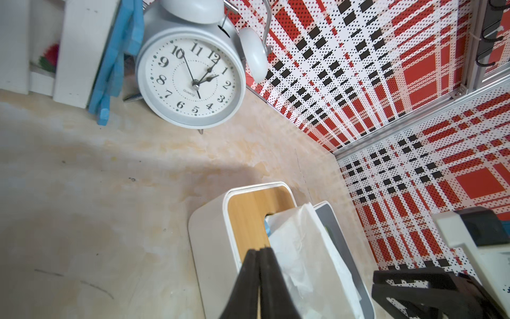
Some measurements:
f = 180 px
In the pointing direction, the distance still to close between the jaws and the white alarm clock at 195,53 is 0.125 m.
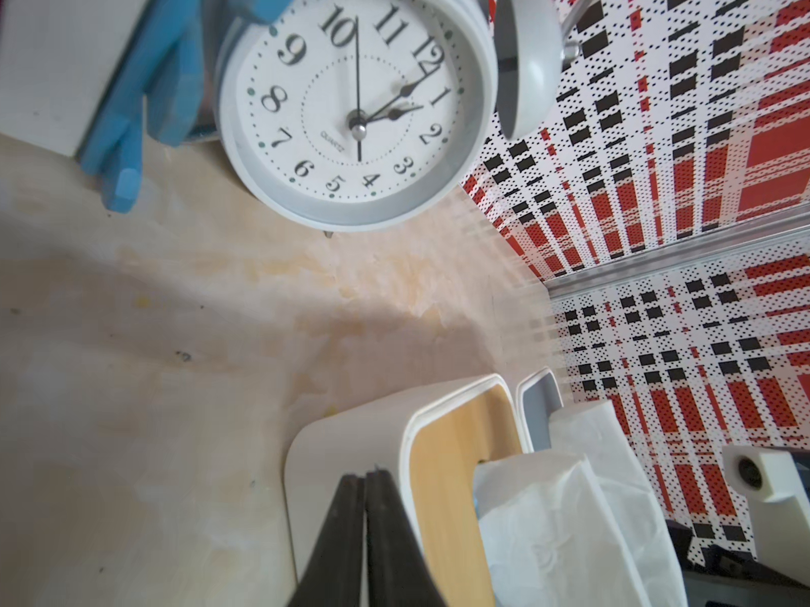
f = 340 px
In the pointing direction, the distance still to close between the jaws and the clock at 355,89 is 0.082 m.
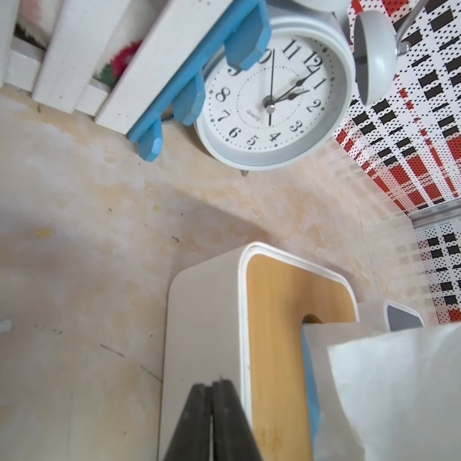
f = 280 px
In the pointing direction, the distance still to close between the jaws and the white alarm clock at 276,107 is 0.148 m.
